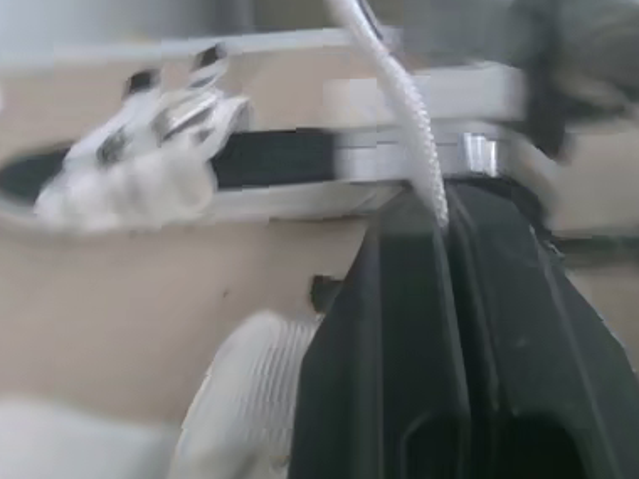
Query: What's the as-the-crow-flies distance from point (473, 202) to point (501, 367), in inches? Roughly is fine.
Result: Best guess: 1 in.
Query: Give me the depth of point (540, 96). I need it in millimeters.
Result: Estimated at 271 mm.
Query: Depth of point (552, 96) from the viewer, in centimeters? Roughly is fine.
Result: It's about 27 cm away.
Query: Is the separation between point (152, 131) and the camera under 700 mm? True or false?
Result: true
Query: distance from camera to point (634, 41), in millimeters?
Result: About 246 mm from the camera.
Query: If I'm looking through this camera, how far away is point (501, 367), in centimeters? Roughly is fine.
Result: About 6 cm from the camera.
